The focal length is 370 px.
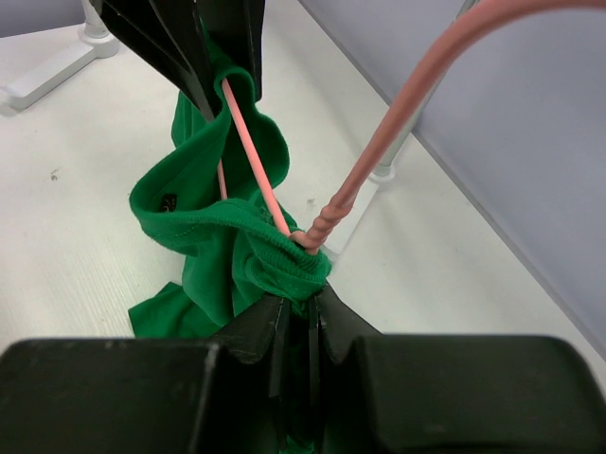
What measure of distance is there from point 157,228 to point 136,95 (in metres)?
0.53

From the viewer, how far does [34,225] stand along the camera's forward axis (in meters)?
0.47

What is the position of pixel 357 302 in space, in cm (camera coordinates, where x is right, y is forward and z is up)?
(8.0, 51.6, -10.6)

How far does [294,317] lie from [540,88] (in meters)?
0.57

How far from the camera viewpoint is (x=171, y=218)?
14.1 cm

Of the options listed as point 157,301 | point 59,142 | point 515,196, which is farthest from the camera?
point 515,196

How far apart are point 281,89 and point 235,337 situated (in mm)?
651

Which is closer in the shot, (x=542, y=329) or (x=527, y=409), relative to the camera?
(x=527, y=409)

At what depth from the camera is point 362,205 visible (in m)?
0.57

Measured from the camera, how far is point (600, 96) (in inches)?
18.22

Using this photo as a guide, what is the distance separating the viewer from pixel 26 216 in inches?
18.49

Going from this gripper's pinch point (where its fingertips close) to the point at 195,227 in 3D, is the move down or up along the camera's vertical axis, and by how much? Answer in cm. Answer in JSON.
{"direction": "up", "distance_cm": 2.0}

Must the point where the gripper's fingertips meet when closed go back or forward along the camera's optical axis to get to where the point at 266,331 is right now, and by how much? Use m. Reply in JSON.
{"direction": "back", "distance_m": 0.064}

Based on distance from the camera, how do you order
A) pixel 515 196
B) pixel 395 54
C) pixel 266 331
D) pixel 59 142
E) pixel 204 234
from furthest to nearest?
pixel 395 54, pixel 515 196, pixel 59 142, pixel 204 234, pixel 266 331

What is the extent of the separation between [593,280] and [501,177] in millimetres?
205

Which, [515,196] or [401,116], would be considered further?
[515,196]

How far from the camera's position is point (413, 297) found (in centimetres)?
53.7

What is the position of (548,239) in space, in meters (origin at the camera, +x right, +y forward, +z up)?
(0.399, 0.591, -0.023)

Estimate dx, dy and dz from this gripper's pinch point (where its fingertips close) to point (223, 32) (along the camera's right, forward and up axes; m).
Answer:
(-0.042, 0.054, 0.126)

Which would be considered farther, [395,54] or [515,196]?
[395,54]

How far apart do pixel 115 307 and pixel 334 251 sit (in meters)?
0.29

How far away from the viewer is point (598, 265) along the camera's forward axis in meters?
0.54

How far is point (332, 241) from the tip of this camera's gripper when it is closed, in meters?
0.38

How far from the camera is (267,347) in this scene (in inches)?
2.88

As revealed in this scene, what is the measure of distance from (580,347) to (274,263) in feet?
2.10

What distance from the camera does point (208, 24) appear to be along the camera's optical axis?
0.20 meters

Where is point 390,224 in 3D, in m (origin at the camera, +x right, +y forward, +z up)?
(0.143, 0.588, 0.001)
